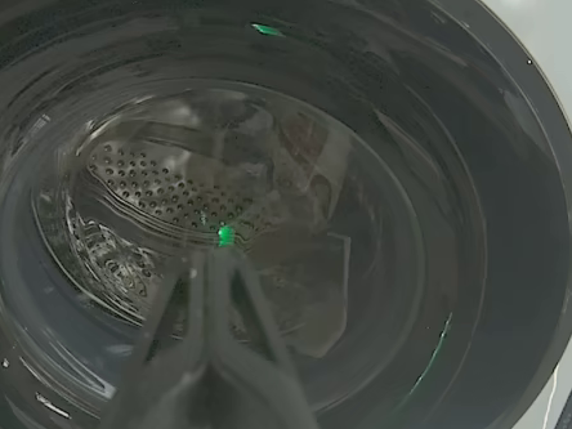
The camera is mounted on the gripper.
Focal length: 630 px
Along the viewing direction, how far away is the surface at <429, 329> (m)?
Answer: Roughly 0.45 meters.
What's the length of the vector from the surface at <429, 329> to the surface at <144, 199> (m)?
Answer: Roughly 0.22 meters.
Measured from the camera, is the surface at <120, 36> farther than the surface at <307, 206>?
Answer: No.
